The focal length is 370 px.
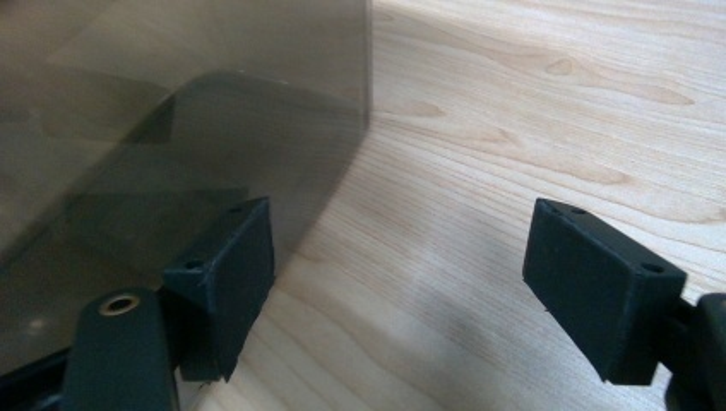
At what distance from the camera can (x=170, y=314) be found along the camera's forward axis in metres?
0.066

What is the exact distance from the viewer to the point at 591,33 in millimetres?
203

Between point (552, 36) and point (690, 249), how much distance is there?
0.133m

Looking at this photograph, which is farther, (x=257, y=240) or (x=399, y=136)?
(x=399, y=136)

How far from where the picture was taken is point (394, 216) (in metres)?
0.152

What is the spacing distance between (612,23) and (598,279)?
198 millimetres

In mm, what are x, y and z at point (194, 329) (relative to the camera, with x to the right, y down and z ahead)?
(-31, 23, 68)

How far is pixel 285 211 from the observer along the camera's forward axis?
0.160m

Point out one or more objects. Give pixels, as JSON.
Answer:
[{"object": "grey wall", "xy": [172, 110]}]

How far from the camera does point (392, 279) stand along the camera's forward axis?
5.39 inches

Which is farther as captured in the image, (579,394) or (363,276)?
(363,276)

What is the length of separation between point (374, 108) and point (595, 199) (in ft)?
0.351

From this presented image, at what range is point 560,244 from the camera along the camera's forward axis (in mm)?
87

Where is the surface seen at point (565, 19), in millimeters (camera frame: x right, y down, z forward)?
(117, -107, 213)

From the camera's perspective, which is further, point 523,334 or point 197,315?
point 523,334

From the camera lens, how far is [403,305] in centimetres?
13.1

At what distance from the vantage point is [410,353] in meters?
0.122

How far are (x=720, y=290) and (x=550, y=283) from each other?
78 mm
